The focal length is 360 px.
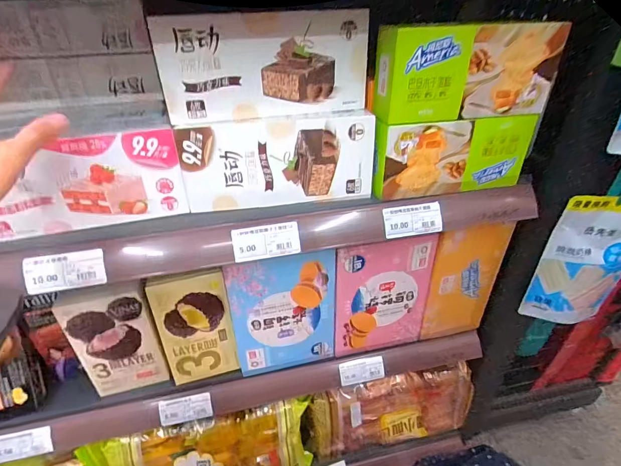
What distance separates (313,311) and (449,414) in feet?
1.28

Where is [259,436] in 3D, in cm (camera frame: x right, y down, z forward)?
(-8.7, 34.7, 61.2)

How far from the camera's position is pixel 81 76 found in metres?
0.47

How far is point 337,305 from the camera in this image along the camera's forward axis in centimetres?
54.9

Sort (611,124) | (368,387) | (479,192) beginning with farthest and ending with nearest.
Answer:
(368,387)
(479,192)
(611,124)

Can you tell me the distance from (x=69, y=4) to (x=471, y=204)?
0.56 m

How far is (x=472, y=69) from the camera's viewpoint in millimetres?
386

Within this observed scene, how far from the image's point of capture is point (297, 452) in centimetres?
64.3

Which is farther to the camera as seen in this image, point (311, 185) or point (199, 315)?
point (199, 315)

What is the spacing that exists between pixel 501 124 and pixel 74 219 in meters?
0.51

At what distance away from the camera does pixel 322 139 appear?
1.358ft

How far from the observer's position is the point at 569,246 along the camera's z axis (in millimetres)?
501

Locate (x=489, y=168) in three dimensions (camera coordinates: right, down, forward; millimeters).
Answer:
(229, -82, 461)

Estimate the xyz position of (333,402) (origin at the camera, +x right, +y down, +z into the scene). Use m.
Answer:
(0.042, 0.304, 0.644)

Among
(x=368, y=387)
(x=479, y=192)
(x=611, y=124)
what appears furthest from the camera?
(x=368, y=387)

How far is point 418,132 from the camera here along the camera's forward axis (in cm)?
41.5

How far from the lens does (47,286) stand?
38.0 centimetres

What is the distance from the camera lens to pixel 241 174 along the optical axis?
42.4cm

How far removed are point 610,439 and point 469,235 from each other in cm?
59.0

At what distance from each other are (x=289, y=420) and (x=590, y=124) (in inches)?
23.56

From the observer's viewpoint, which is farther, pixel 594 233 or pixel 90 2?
pixel 594 233

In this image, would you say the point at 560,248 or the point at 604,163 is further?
the point at 560,248

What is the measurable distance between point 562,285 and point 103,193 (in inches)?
24.47
